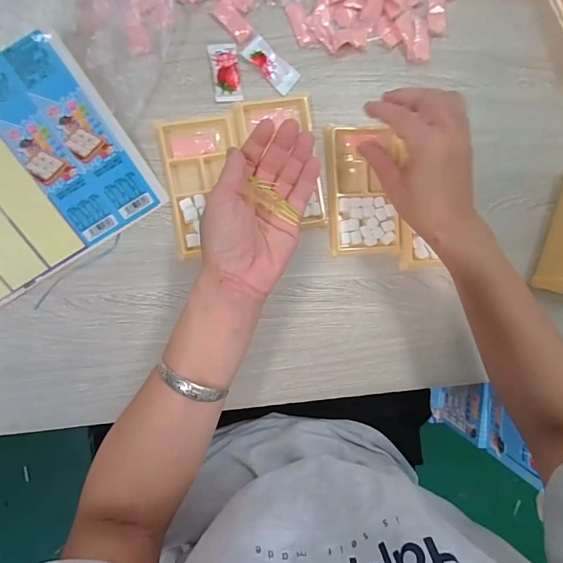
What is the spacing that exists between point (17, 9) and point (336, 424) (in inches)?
20.33

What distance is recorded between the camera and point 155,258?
1.248 feet

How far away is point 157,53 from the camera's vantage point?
1.195ft

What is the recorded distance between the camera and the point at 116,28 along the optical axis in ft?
1.13

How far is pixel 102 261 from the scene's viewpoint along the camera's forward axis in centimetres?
37.3

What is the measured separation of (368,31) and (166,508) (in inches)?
19.11

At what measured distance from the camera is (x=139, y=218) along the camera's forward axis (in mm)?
376

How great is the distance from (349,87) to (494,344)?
0.29 metres

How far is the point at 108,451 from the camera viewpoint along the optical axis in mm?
290

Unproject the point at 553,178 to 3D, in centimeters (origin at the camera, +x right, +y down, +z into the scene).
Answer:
(31.5, -12.0, 43.7)

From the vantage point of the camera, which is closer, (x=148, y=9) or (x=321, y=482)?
(x=321, y=482)

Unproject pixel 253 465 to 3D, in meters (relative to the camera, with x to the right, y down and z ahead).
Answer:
(-0.027, 0.177, 0.362)

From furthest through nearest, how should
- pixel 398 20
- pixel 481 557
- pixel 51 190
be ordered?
pixel 398 20 > pixel 51 190 > pixel 481 557

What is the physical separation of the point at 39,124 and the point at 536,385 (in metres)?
0.49

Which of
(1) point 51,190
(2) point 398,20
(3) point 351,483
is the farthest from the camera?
(2) point 398,20

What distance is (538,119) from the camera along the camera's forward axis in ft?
1.41

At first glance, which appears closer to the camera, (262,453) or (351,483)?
(351,483)

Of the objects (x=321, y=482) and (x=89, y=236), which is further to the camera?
(x=89, y=236)

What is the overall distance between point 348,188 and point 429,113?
0.342 feet

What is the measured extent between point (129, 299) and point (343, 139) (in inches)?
10.77

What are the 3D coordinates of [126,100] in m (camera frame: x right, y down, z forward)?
(-0.149, -0.174, 0.363)

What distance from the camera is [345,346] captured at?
1.346 ft

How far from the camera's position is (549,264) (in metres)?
0.42
